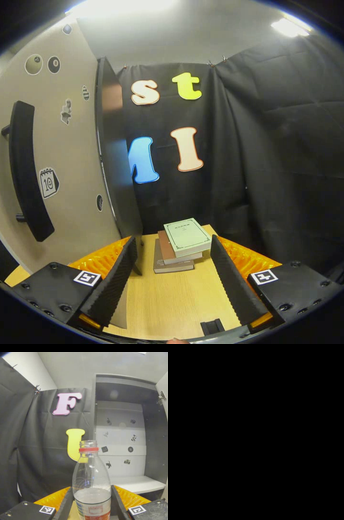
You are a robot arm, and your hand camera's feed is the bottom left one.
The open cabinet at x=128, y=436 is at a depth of 0.611 meters.
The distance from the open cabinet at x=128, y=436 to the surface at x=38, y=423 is 0.826 meters.
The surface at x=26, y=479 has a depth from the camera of 0.743 meters.
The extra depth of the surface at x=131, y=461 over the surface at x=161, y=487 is 0.316 meters.
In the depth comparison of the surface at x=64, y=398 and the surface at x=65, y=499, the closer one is the surface at x=65, y=499.
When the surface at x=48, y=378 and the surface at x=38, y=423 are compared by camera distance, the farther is the surface at x=48, y=378.
